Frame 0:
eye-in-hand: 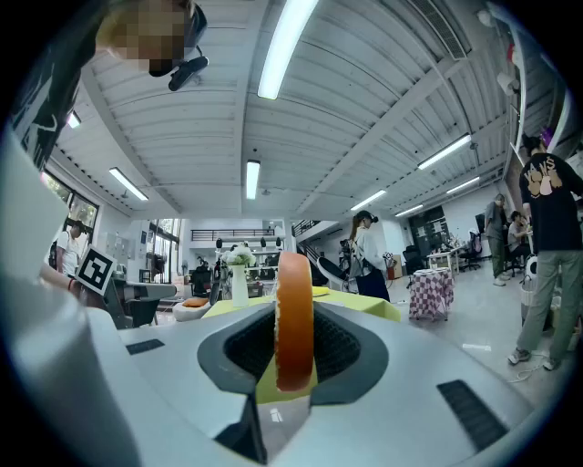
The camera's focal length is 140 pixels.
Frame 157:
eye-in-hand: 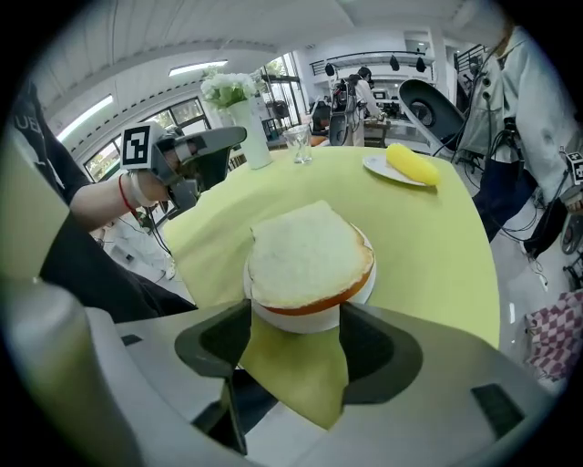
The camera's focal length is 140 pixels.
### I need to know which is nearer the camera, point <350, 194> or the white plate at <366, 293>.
white plate at <366, 293>

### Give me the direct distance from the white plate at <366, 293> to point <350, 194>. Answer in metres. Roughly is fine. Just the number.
0.2

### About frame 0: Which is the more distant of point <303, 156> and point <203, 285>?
point <203, 285>

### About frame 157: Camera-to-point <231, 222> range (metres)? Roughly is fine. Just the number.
0.3

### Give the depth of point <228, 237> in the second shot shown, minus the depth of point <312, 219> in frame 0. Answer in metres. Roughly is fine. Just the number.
-4.7

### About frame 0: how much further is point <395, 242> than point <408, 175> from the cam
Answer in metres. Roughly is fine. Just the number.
1.8

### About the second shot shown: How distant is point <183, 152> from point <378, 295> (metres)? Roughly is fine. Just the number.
0.3

